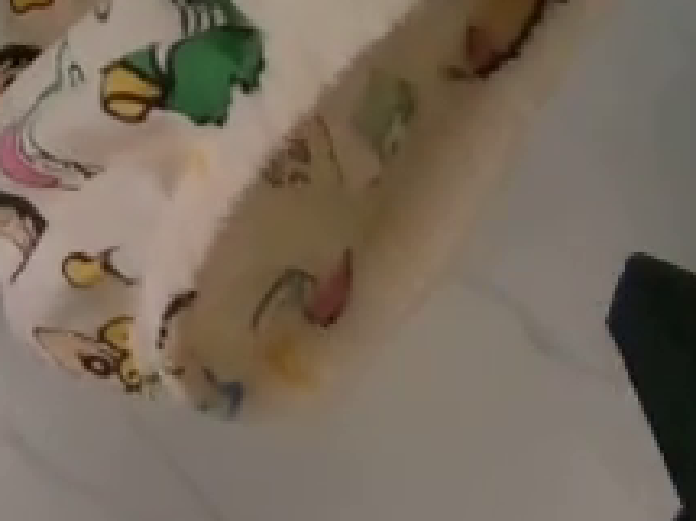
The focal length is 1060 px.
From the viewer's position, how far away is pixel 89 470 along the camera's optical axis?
794mm

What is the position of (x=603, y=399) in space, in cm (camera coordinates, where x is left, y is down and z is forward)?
(-22.9, 13.1, 105.3)

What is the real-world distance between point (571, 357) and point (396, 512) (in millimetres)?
254

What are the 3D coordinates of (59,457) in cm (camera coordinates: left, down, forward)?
(22.1, 15.3, 78.6)

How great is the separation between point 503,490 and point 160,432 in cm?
31.5

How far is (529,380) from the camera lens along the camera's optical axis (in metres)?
1.026

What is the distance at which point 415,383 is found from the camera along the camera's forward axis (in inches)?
38.14

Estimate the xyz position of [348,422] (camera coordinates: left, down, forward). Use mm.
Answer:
(3, 138, 915)

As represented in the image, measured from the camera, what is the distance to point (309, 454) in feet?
2.920

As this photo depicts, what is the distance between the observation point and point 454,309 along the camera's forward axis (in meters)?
1.017

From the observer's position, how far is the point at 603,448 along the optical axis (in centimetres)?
103.0

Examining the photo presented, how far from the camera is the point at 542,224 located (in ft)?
3.643

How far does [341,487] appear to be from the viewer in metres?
0.892

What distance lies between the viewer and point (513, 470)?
0.977 meters
